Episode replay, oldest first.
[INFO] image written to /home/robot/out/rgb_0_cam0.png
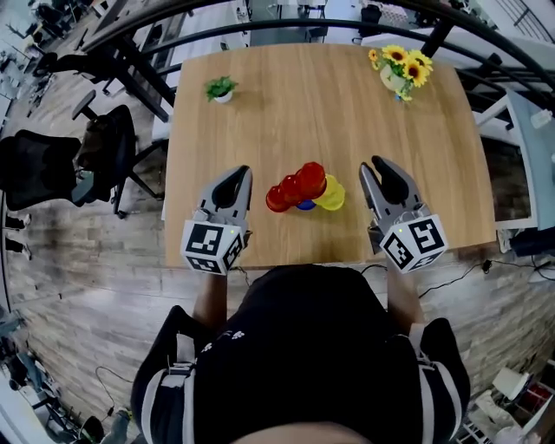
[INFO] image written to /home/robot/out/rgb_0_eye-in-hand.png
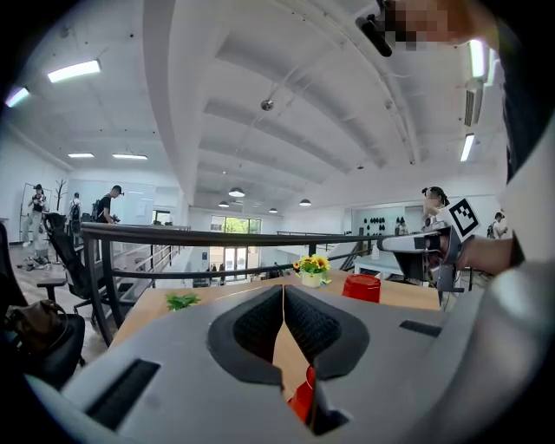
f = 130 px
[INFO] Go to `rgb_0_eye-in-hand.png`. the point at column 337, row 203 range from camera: 5.4 m.
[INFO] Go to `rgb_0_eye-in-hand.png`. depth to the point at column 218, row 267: 6.3 m.
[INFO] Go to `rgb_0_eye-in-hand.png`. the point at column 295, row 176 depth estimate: 5.7 m.
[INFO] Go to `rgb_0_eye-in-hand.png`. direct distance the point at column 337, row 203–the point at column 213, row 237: 5.6 m.
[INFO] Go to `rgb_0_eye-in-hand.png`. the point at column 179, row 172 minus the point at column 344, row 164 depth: -2.4 m.
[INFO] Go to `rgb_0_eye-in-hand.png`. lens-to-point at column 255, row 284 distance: 0.6 m.
